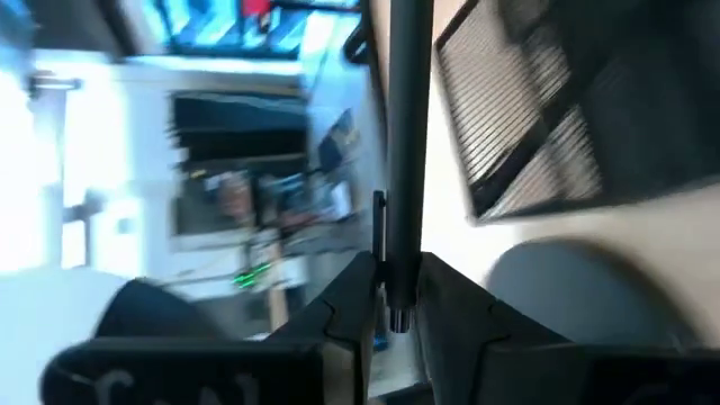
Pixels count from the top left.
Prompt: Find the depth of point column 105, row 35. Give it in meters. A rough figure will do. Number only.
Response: 3.6

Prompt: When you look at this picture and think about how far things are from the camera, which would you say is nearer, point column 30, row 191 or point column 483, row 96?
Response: point column 483, row 96

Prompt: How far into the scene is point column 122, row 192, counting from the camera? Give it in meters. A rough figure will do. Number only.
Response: 3.4

